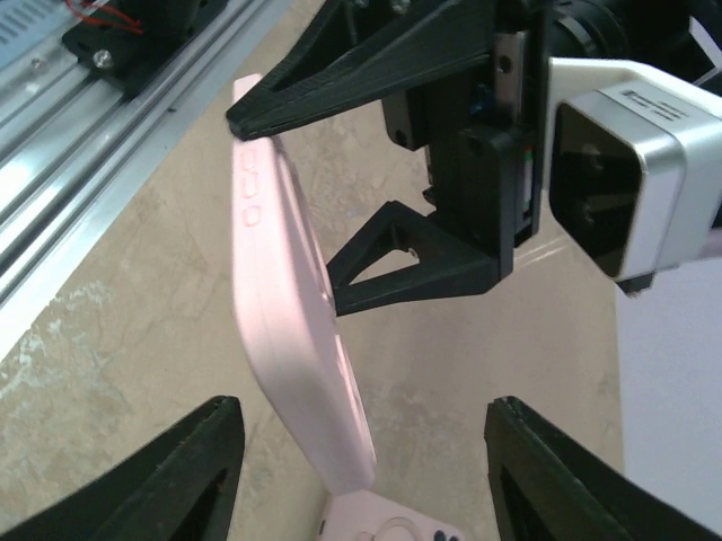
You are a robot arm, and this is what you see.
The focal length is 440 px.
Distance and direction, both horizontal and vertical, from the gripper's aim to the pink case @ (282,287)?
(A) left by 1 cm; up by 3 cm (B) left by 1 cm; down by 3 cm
A
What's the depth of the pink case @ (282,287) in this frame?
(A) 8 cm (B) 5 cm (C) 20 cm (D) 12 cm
A
